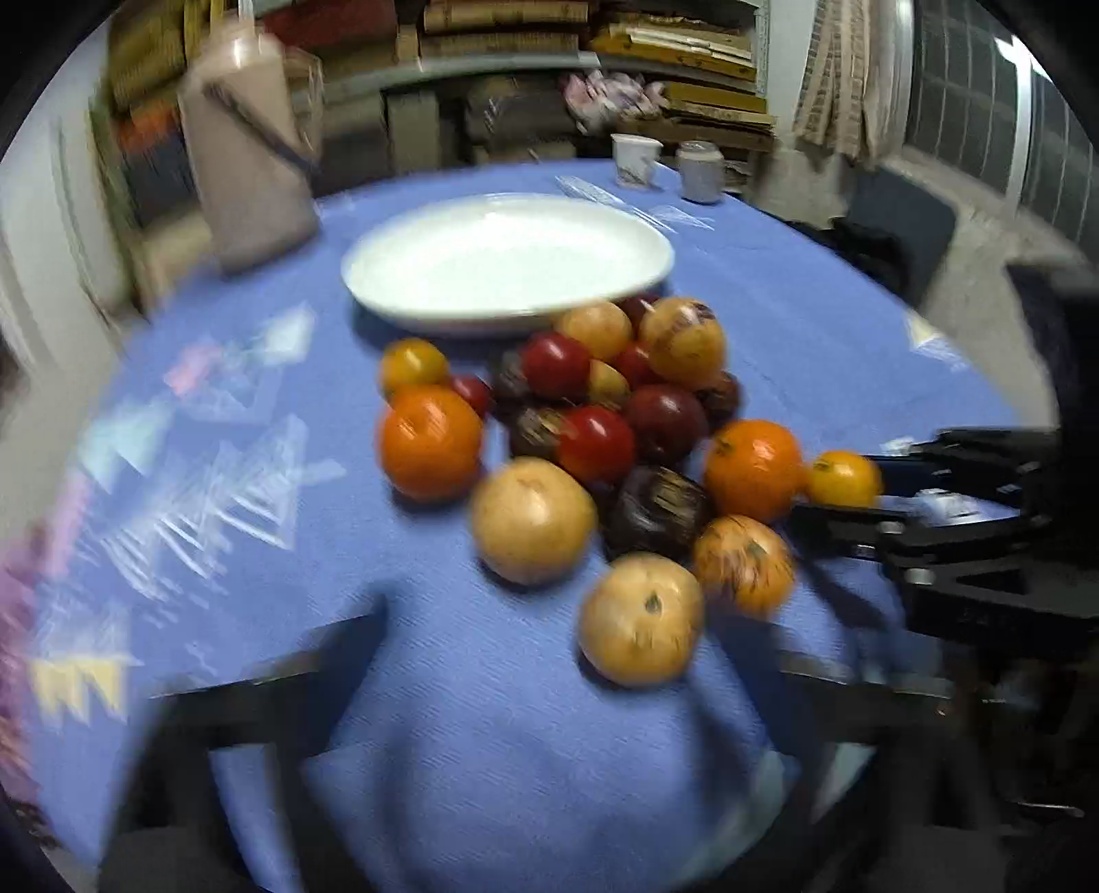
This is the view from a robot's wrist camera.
Where along the depth axis is the tan round fruit @ 532,516, counting from the camera, in mm? -> 140mm
How far is it from the beige thermos jug @ 268,165 over to the white plate @ 482,264, in mm? -> 329mm
Can I get the width of the tan round fruit @ 532,516, in mm? -> 44mm
From where this photo was taken, how far away is the white plate @ 482,264, in mm? -> 328mm
